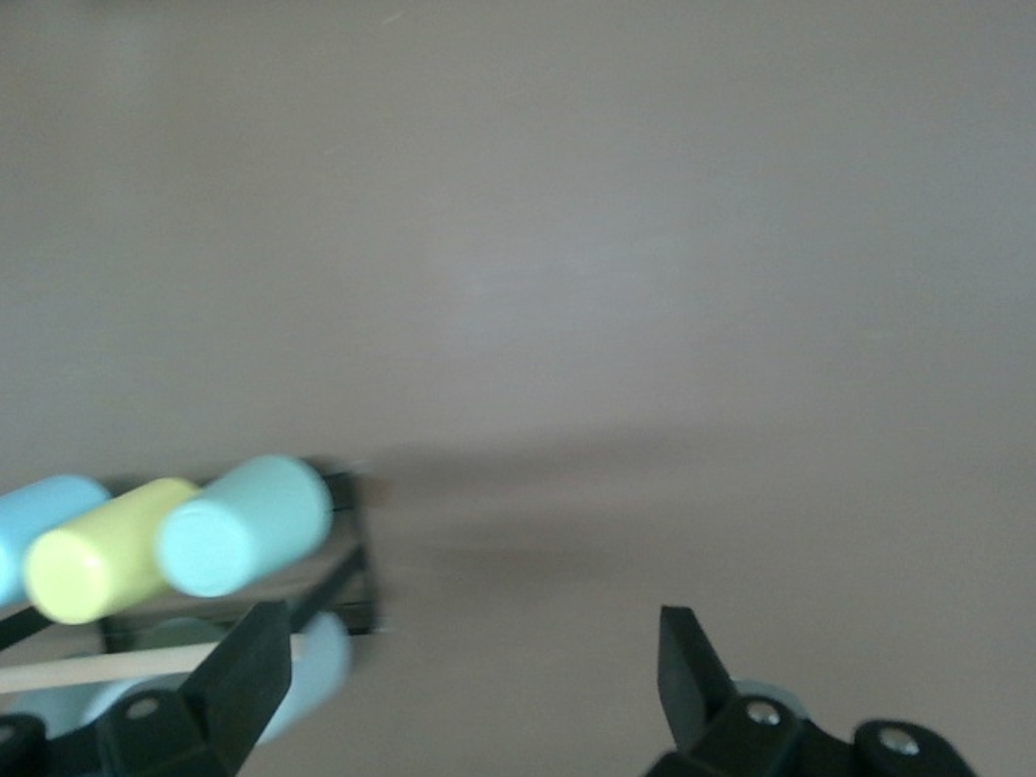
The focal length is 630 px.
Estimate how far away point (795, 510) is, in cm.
49.2
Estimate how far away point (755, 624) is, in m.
0.50
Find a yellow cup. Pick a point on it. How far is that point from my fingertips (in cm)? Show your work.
Where the fingertips would meet: at (480, 619), depth ≈ 16.4 cm
Yellow cup: at (91, 567), depth ≈ 34.7 cm
Forward = object depth - fingertip depth = 34.7 - 16.4 = 18.3 cm
Right of the fingertips ≈ -23.0 cm
Down from the fingertips ≈ 3.9 cm
Total distance = sqrt(forward^2 + right^2 + down^2) = sqrt(18.3^2 + (-23.0)^2 + 3.9^2) = 29.6 cm
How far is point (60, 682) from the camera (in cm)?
34.7
